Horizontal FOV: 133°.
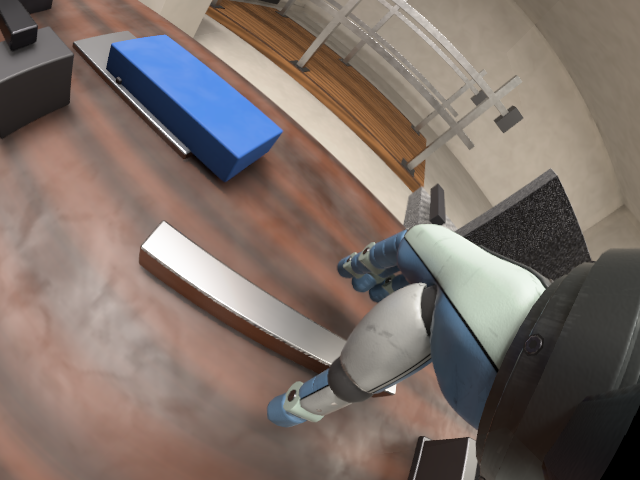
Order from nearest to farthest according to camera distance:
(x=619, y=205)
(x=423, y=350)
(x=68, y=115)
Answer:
(x=423, y=350) → (x=68, y=115) → (x=619, y=205)

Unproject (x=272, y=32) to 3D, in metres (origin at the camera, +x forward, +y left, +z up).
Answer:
(2.466, 0.534, 2.334)

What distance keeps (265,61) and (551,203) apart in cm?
248.2

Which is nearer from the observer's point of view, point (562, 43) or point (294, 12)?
point (562, 43)

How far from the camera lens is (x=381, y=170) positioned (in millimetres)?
2332

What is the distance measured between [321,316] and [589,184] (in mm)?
7722

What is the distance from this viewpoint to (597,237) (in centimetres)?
438.5

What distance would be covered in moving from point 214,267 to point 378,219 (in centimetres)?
23.0

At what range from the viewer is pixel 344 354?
85 mm

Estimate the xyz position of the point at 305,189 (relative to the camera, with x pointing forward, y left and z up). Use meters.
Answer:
(0.274, 0.015, 0.051)

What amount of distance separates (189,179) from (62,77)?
0.143 metres

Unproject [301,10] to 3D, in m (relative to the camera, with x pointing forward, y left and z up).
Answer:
(4.501, 0.398, 4.941)

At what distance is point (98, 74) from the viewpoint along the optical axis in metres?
0.171

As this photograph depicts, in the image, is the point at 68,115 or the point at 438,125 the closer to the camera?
the point at 68,115

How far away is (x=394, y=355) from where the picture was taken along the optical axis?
7.1cm

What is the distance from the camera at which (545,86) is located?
368.1 cm

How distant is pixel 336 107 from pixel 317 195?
7.665ft

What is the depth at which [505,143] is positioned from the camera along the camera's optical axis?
479.6cm

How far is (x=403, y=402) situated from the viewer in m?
0.213

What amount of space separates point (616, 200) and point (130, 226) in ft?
28.179

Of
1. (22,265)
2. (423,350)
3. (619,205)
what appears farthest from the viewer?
(619,205)

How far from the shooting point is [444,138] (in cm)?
221.7

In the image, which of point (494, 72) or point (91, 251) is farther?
point (494, 72)
